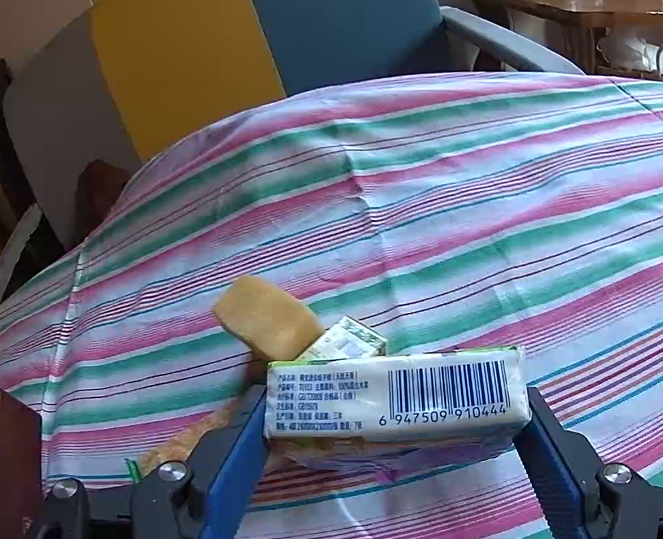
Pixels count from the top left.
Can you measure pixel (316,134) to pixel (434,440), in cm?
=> It's about 32.4 centimeters.
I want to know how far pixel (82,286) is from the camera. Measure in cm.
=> 40.4 centimeters, roughly.
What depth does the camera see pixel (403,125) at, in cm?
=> Pixel (403,125) sits about 36.8 centimeters away.
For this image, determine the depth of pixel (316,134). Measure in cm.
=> The depth is 36.6 centimeters.
